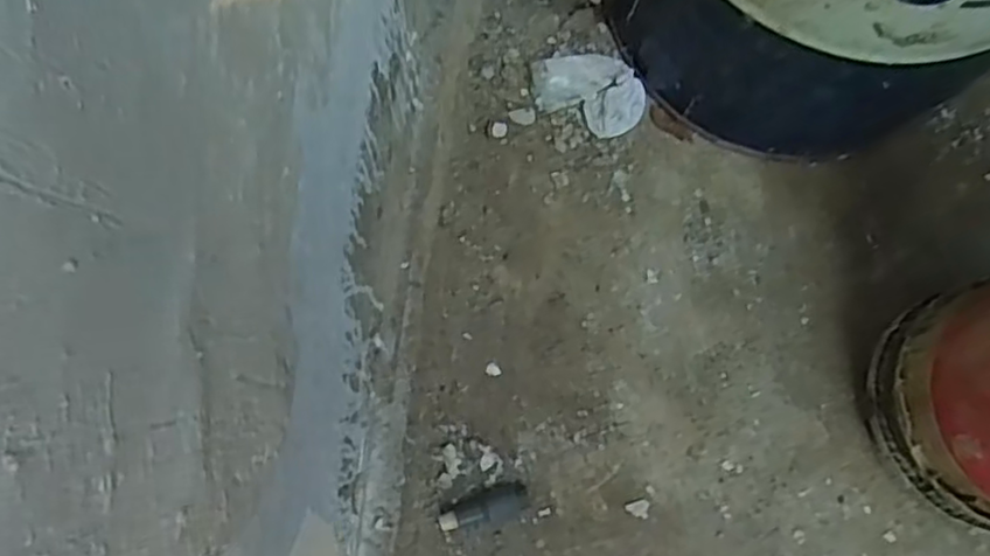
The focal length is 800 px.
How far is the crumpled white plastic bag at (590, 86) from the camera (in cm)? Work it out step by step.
Endpoints: (533, 94), (645, 94)
Physical size ≈ 16.5 cm
Apparent size = 645 - 533 = 112 px
Distance from the camera = focal length × physical size / apparent size = 800 × 16.5 / 112 = 117.9 cm
